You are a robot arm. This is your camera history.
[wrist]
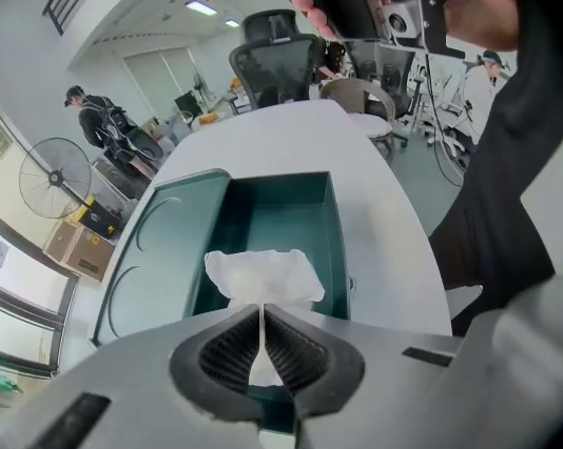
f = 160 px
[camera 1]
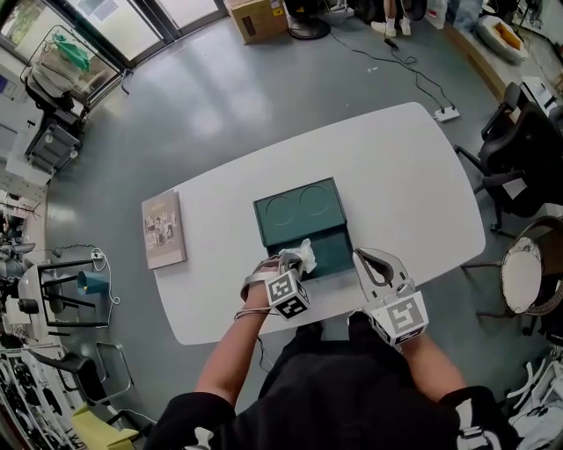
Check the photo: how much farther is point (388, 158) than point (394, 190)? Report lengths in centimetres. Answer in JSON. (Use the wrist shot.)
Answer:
{"result_cm": 95.3}
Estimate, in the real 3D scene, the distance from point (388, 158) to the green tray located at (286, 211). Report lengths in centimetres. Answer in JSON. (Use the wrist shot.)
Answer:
{"result_cm": 141.1}
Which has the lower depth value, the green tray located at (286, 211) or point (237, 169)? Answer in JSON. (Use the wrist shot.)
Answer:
{"result": "green tray located at (286, 211)"}
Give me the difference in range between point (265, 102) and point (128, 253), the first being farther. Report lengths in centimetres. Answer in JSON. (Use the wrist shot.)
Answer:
{"result_cm": 70.0}
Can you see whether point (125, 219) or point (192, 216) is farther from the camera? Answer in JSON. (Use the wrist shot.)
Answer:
{"result": "point (125, 219)"}
